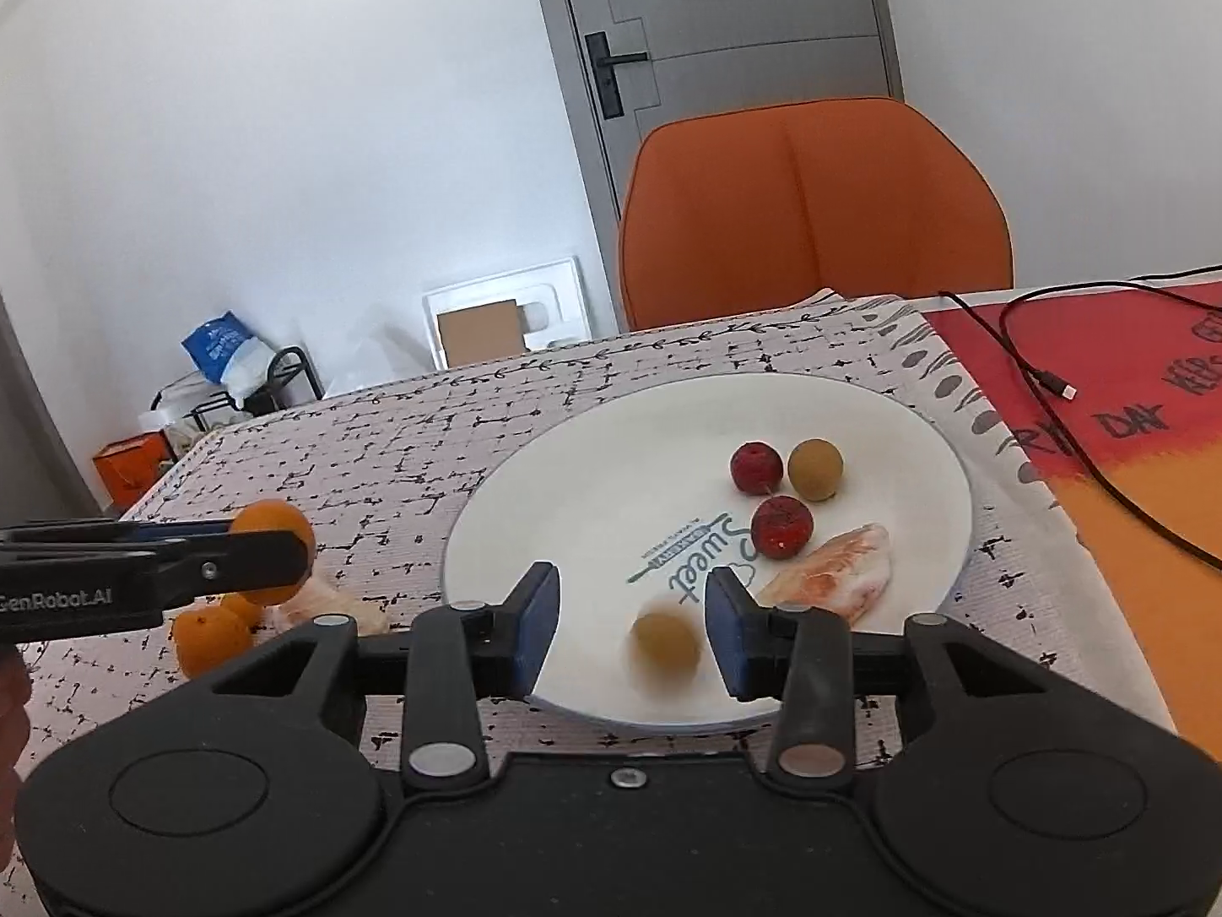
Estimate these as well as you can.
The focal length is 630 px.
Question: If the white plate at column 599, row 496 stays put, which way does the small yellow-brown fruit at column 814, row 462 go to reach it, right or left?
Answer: left

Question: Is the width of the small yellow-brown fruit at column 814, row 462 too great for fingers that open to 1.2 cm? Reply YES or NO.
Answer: YES

